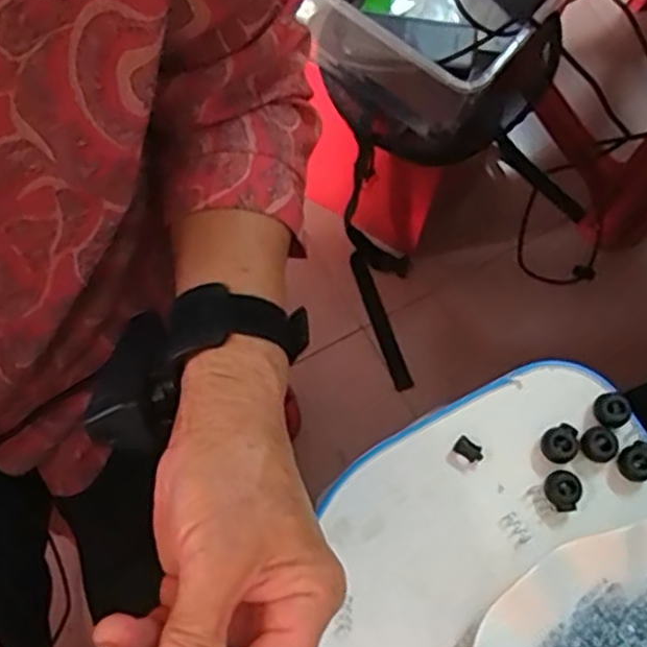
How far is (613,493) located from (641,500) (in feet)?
0.04

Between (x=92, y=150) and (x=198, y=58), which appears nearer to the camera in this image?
(x=92, y=150)

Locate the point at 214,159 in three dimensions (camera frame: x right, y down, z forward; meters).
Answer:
(-0.054, -0.082, 0.367)

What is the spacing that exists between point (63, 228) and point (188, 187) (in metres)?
0.06

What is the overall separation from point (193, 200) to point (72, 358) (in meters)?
0.14

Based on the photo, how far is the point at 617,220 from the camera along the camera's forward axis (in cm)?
104.8

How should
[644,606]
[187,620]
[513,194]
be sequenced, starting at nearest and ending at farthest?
[187,620] < [644,606] < [513,194]

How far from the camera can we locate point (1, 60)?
25.9 centimetres

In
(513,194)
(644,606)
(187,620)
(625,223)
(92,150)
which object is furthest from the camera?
(513,194)

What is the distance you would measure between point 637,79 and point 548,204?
29.9cm

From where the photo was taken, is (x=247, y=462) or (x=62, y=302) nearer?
(x=247, y=462)

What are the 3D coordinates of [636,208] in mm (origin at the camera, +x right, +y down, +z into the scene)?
(428, -158, 1023)

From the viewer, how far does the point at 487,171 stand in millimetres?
1164

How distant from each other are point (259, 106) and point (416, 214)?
2.124 ft

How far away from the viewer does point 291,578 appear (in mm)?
273

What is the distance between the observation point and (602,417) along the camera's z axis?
1.248ft

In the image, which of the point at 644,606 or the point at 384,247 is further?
the point at 384,247

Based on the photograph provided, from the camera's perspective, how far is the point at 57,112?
302 mm

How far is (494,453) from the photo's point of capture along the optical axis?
0.38 metres

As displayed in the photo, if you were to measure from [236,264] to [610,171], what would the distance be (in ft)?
2.73

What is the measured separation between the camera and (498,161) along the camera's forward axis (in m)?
1.15

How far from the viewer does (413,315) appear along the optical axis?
3.627 feet

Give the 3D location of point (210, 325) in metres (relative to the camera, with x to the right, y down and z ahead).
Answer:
(-0.050, 0.001, 0.324)
